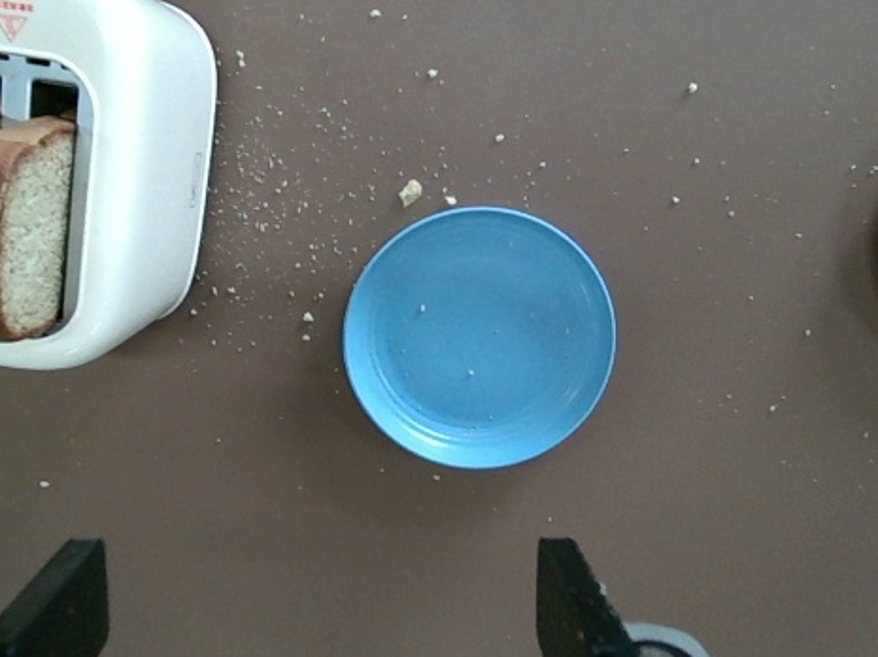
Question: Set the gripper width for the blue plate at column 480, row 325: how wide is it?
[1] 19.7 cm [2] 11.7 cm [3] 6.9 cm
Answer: [1]

